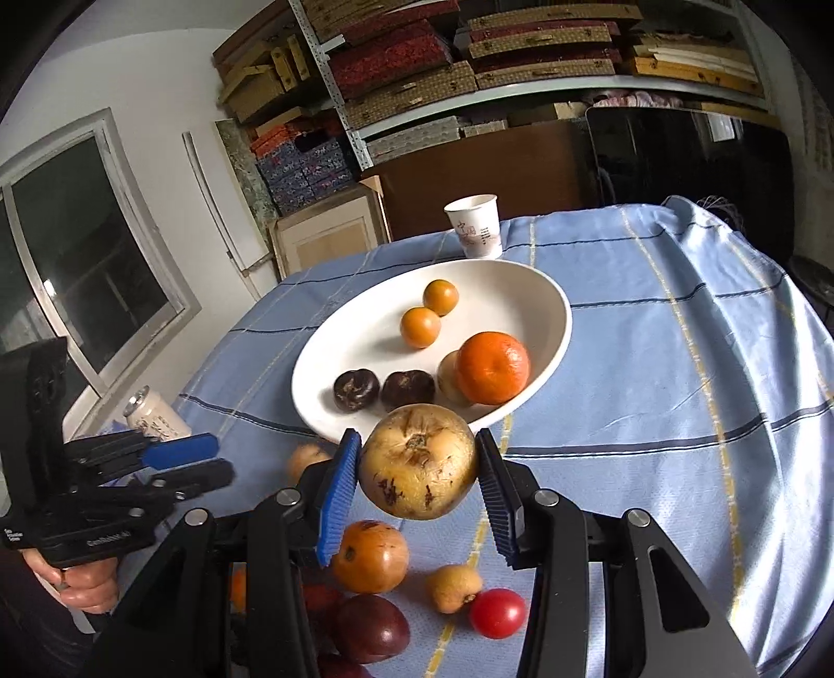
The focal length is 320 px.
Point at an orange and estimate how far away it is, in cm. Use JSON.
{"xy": [493, 363], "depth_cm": 18.2}
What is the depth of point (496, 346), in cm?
18.5
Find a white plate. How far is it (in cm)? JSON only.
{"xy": [508, 298], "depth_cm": 31.7}
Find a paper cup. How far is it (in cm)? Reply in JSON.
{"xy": [473, 215], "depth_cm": 38.5}
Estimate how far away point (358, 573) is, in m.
0.14
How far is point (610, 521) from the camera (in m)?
0.07
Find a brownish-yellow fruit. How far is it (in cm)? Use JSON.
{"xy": [418, 460], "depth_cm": 10.3}
